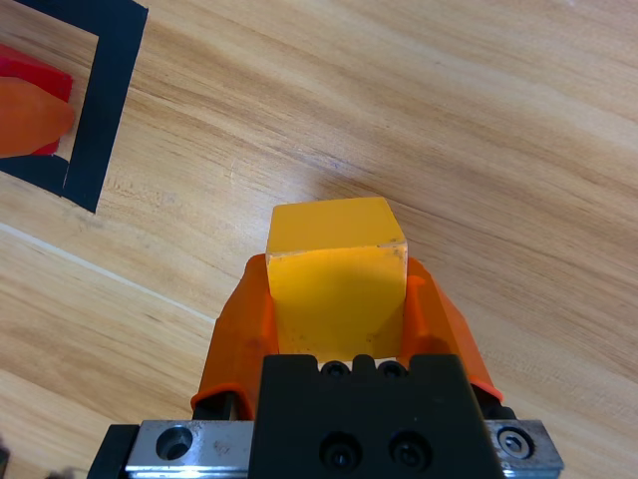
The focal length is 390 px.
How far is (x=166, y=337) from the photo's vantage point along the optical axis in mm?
216

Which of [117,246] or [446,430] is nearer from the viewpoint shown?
[446,430]

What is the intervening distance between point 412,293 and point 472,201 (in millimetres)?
82

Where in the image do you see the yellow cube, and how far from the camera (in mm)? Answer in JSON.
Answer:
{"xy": [336, 275], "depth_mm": 113}

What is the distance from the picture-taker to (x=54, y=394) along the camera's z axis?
0.235 metres

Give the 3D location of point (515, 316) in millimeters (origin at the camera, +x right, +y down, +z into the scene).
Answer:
(95, 33, 188)

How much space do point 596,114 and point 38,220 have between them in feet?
0.901

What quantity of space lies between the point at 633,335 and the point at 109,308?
0.268 metres

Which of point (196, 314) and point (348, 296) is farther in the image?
point (196, 314)

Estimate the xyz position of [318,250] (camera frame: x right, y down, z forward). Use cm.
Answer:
(0.0, 0.1, 11.0)

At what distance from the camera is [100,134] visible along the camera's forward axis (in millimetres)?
192

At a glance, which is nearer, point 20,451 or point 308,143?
point 308,143

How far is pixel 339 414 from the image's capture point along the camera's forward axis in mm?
70

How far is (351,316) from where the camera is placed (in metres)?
0.119

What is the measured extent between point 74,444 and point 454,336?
258mm

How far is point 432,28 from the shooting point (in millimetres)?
162

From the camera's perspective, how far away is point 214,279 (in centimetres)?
20.3

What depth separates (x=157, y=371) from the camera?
222 millimetres
